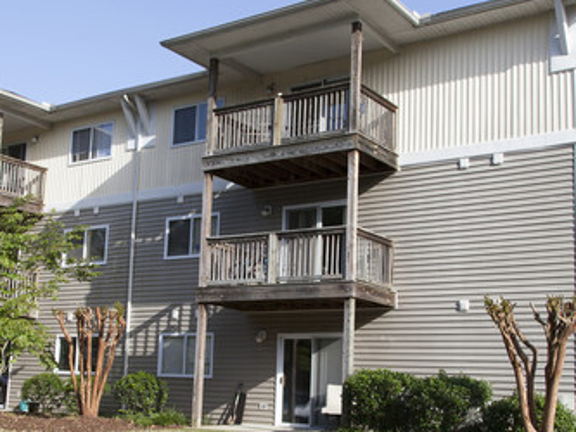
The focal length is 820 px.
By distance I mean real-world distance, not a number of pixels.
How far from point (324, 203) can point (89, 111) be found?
893 centimetres

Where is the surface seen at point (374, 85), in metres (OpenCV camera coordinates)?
(2.01, -3.04, 19.51)

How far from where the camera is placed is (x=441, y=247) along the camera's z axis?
57.8 ft

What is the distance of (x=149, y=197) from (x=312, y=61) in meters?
5.99

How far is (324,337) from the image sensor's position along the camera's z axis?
18794 mm

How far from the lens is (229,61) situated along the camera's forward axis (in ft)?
66.2

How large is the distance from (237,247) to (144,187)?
5.41 m

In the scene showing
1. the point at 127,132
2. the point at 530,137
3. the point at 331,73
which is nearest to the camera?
the point at 530,137

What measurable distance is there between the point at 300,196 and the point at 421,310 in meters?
4.28

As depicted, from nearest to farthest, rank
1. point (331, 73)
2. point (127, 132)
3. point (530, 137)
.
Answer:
point (530, 137), point (331, 73), point (127, 132)

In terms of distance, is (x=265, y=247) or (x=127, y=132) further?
(x=127, y=132)

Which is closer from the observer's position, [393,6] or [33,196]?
[393,6]

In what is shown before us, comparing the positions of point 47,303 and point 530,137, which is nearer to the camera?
point 530,137

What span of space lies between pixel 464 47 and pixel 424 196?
3351 mm

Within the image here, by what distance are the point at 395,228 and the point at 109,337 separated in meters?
7.33

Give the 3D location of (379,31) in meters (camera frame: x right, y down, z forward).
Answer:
(2.02, -4.06, 18.56)

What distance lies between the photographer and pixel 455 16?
17.8 metres

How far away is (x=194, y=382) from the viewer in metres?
19.0

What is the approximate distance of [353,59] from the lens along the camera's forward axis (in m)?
17.6

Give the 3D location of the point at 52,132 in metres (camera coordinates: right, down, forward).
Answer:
(-7.41, -2.63, 25.63)

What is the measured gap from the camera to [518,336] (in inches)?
530

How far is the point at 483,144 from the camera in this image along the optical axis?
17.6m

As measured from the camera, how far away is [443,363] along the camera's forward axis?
16898 mm
